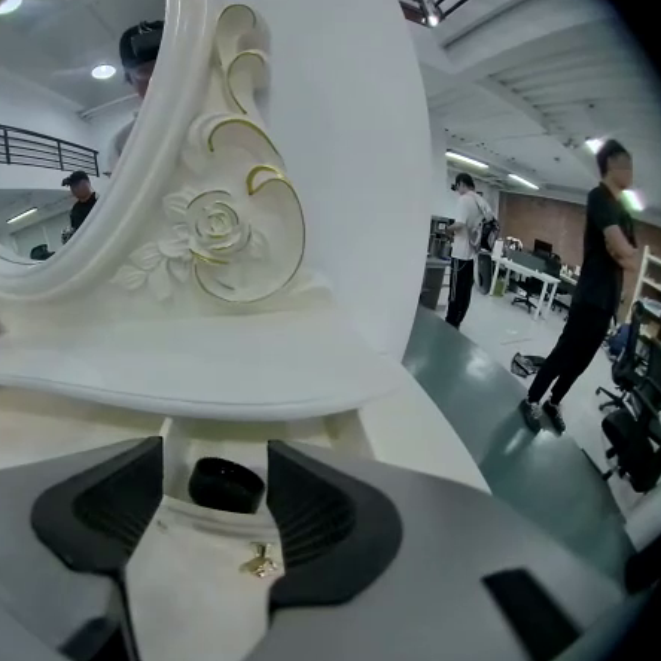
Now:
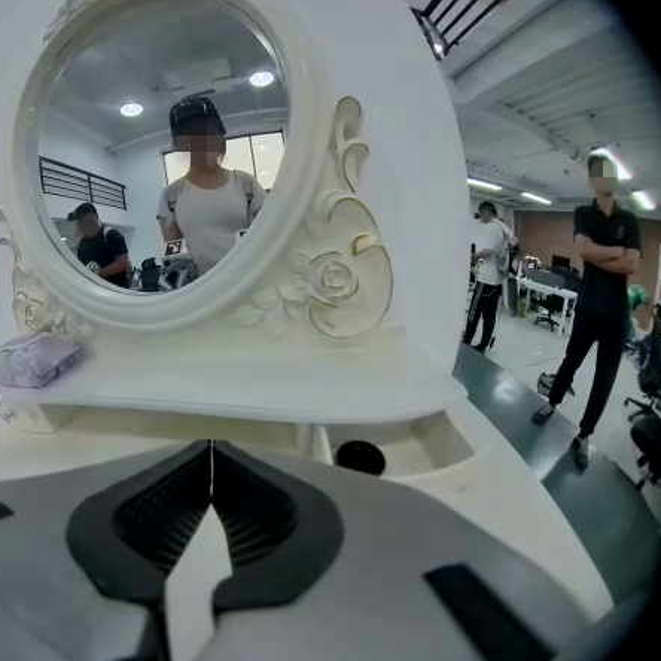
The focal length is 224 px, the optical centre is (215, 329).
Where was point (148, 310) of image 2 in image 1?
[33, 279]
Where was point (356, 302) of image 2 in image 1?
[258, 257]
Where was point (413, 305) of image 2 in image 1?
[344, 262]
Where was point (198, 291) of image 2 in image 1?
[72, 251]
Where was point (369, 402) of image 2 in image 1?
[233, 392]
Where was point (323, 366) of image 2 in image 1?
[210, 339]
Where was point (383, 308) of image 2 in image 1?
[295, 265]
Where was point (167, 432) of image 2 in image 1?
[62, 409]
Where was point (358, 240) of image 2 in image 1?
[253, 175]
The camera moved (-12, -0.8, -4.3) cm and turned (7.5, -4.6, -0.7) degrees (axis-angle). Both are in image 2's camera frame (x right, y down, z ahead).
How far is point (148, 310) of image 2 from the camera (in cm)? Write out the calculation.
Same point in image 1: (33, 279)
Lens distortion: too large to triangulate
Depth: about 30.5 cm
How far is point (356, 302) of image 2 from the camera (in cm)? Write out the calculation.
Same point in image 1: (258, 257)
Lens distortion: too large to triangulate
Depth: about 25.3 cm
